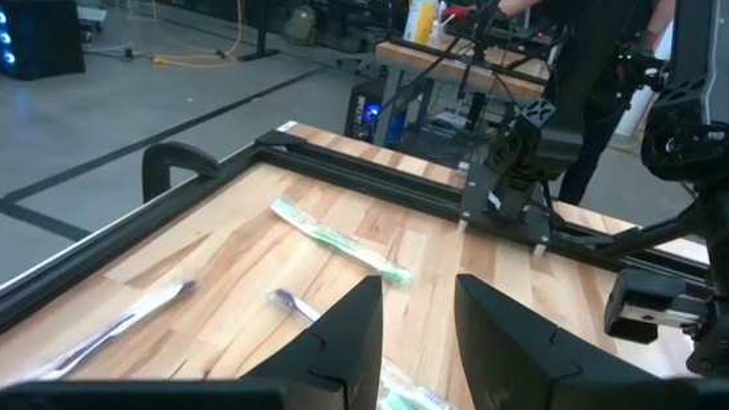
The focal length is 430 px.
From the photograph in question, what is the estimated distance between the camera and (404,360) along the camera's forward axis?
1.178 feet

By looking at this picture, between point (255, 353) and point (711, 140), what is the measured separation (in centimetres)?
37.8

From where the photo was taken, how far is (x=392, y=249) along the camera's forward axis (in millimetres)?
503

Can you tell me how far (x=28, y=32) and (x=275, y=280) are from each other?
335.5cm

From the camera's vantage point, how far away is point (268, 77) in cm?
396.4

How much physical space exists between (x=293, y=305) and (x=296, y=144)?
0.339 m

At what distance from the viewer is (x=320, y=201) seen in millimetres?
569

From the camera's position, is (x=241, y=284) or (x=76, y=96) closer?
(x=241, y=284)

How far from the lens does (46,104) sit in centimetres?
264.5

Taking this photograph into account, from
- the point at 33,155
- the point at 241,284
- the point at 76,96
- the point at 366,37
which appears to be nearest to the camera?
the point at 241,284

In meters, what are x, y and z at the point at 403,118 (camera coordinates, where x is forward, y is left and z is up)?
(2.599, -0.239, 0.527)

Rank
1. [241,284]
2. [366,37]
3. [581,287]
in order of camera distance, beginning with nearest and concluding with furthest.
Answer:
[241,284], [581,287], [366,37]

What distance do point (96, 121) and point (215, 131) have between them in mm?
665

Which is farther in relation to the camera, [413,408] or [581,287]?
[581,287]

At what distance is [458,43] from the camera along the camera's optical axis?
1933mm

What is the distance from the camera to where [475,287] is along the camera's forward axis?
0.095 metres

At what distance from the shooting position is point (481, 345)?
0.083 metres

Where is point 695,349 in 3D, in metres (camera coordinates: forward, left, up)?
(0.241, -0.199, -0.086)

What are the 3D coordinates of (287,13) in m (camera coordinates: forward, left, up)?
(4.779, 0.843, 2.118)

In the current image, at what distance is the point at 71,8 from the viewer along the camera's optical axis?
2985mm

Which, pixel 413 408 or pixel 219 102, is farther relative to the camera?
pixel 219 102

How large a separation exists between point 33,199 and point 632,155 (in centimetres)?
458.8

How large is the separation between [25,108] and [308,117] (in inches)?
67.54
